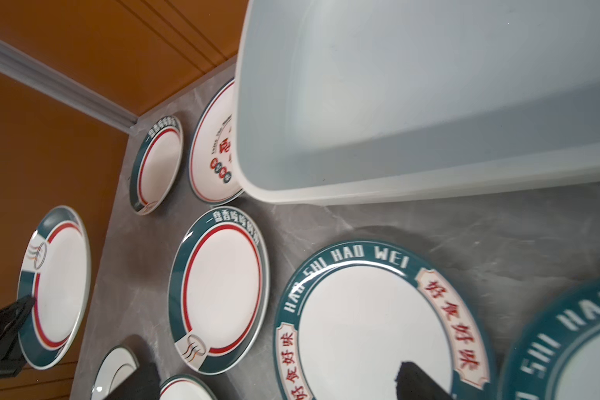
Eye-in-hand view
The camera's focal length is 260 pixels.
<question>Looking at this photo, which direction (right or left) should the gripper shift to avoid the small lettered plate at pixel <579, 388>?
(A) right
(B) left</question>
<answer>B</answer>
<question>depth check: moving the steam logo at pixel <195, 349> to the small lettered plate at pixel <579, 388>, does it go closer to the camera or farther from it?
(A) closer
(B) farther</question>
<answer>A</answer>
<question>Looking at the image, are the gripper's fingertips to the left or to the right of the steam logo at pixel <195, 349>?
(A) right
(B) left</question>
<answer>A</answer>
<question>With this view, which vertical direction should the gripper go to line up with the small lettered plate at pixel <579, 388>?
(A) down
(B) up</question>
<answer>A</answer>
